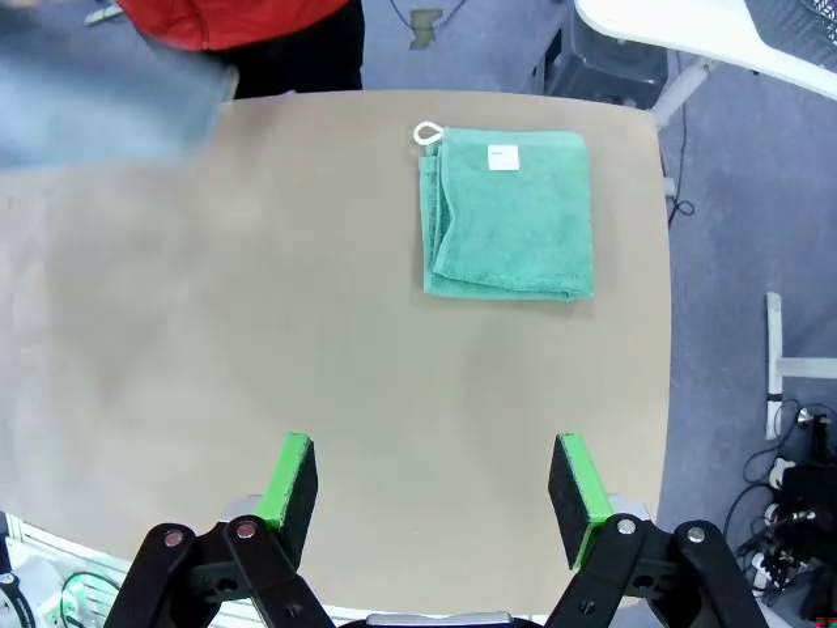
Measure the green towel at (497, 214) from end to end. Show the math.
True span: about 17.7 cm
Edge pixels: (421, 214), (590, 214)
Span in the image = 590 - 421 = 169 px
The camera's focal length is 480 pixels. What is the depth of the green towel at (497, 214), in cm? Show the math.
Depth = focal length * true span / span in the image = 480 * 17.7 / 169 = 50.3 cm
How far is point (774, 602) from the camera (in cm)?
123.3
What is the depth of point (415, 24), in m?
1.452
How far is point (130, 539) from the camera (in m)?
0.492
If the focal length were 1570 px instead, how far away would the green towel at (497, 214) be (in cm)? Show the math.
Depth = focal length * true span / span in the image = 1570 * 17.7 / 169 = 164.4 cm
